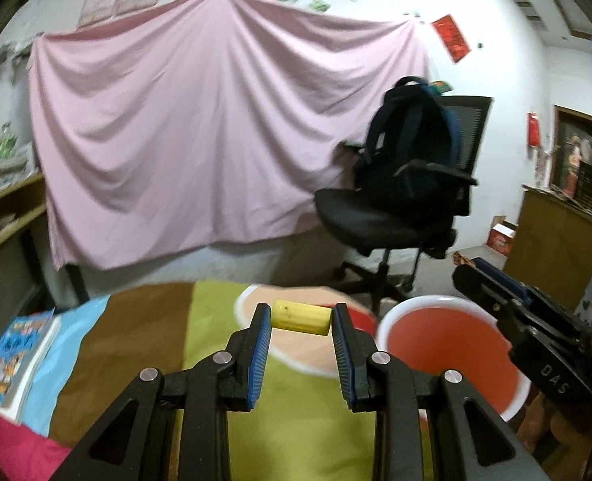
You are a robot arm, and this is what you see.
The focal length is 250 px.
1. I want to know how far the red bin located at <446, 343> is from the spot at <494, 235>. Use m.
2.089 meters
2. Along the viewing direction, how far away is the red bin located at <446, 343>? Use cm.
38.1 centimeters
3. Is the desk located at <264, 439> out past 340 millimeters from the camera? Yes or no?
no
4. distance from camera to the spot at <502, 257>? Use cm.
160.2 centimeters
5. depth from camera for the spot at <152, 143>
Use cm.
75.9 centimeters
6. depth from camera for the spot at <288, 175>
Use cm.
101.0 centimeters
